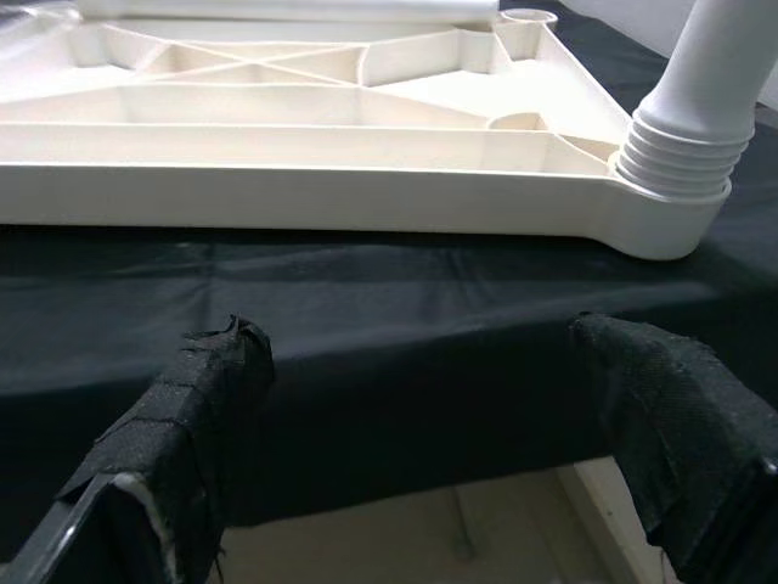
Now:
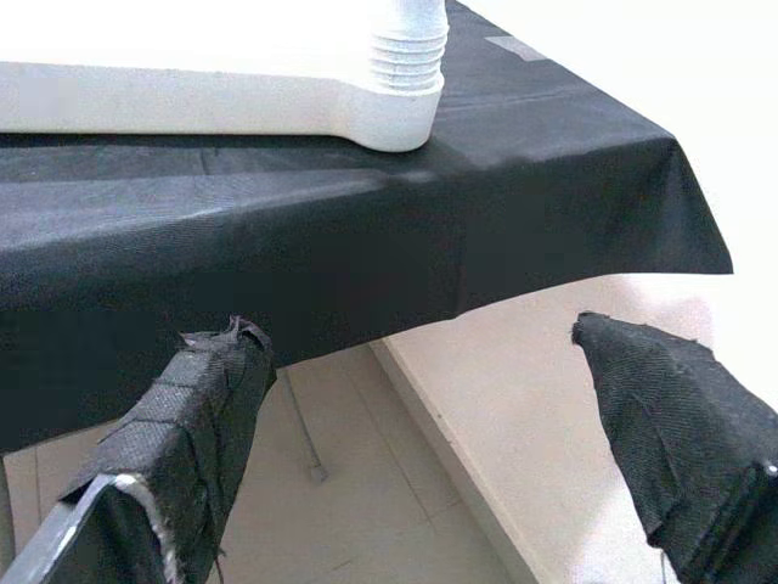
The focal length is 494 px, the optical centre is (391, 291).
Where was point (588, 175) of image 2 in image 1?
out of view
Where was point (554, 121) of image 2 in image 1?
out of view
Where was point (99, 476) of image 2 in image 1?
on the gripper
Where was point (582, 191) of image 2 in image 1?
out of view
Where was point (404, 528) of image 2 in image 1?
out of view
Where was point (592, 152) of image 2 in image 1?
out of view
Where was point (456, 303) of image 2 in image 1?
hidden
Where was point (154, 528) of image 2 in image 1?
on the gripper
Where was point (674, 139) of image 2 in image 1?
out of view
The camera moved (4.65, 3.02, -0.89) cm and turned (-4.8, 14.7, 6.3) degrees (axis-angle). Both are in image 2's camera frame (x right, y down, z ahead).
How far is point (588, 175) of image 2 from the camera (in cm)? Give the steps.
Same point in image 1: out of view, so can't triangulate
Depth ~ 35.0 cm
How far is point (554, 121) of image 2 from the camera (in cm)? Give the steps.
Same point in image 1: out of view, so can't triangulate
Depth ~ 37.3 cm
